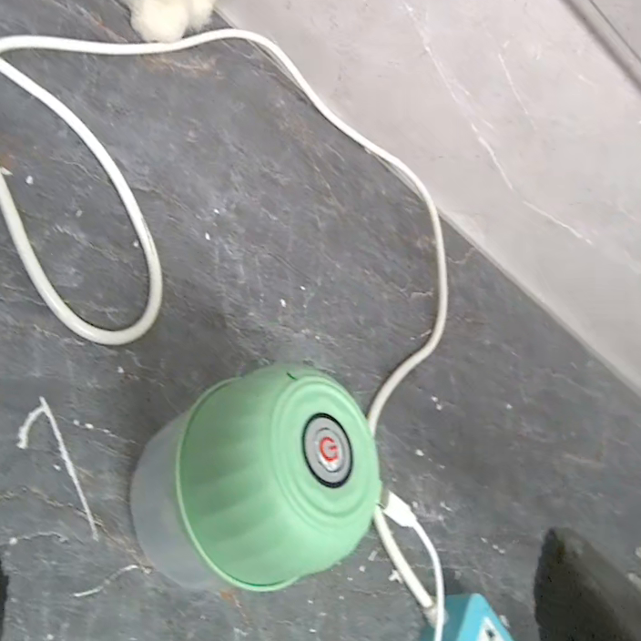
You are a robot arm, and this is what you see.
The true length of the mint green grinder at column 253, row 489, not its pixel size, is 12 cm.
